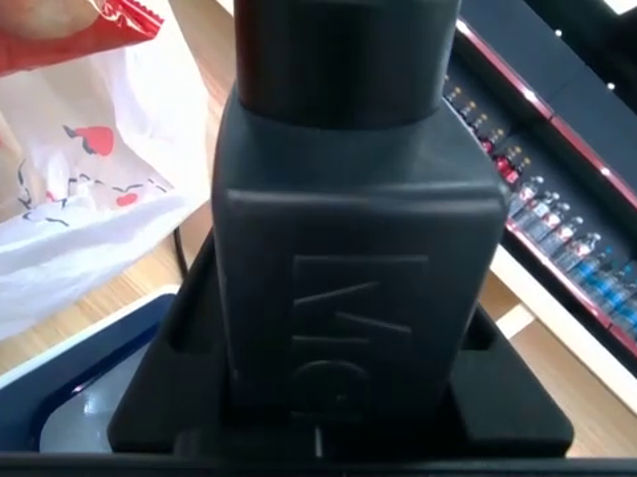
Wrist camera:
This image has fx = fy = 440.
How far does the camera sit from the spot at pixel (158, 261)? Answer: 29.7 centimetres
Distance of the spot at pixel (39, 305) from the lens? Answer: 11.1 centimetres
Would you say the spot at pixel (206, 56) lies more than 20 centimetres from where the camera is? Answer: Yes
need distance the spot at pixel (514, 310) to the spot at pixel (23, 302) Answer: 33.1 centimetres
